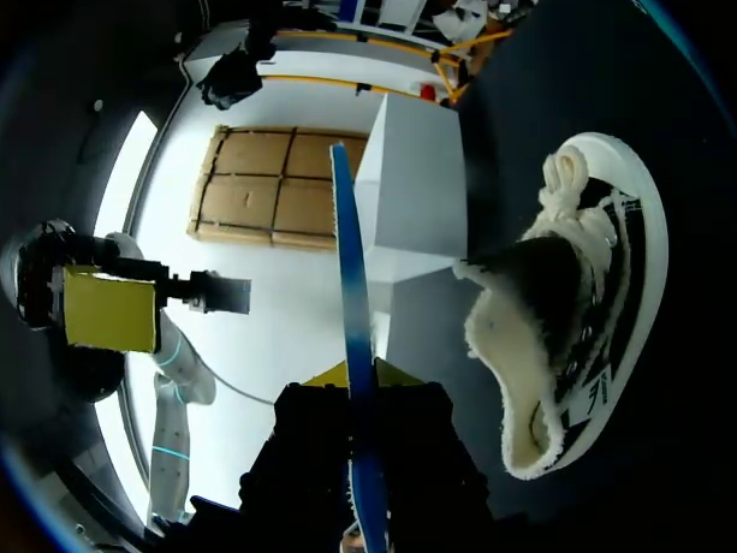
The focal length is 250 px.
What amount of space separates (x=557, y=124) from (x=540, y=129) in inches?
1.07

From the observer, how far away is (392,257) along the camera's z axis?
38.5 cm

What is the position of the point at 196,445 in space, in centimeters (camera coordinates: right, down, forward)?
(-125.0, 125.2, 123.5)

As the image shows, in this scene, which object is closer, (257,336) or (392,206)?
(392,206)

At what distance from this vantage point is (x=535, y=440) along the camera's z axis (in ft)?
0.451

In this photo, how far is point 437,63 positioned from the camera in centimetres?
132.4

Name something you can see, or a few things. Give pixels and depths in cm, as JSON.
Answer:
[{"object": "sneaker", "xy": [569, 333], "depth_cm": 8.3}, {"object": "insole", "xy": [355, 333], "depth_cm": 8.4}]

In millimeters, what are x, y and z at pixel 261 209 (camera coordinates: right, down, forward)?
(-625, -388, 1365)

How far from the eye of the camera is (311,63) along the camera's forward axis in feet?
4.734

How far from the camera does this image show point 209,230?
4.298ft

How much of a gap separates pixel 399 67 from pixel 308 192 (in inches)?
51.19

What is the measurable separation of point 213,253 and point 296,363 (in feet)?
2.845

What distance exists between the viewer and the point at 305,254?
1499 mm

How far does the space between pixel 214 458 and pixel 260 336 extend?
3.619ft

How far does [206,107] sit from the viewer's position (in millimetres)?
1417

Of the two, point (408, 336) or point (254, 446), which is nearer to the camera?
point (408, 336)

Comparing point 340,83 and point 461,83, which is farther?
point 461,83

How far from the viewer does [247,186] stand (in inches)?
53.48
